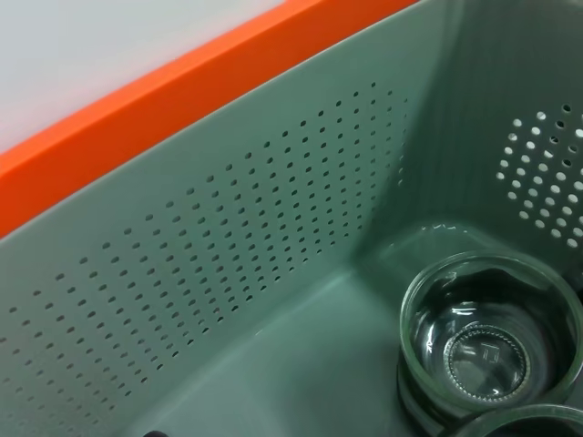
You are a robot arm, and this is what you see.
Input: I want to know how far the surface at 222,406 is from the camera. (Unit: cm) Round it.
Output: 31 cm.
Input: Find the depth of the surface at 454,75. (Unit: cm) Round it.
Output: 28 cm.
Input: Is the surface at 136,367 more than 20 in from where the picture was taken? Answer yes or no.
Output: No.
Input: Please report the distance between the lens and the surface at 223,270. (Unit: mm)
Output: 278 mm.
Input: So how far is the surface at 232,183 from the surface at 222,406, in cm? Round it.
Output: 14 cm.
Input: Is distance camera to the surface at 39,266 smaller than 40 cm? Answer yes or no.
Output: Yes.
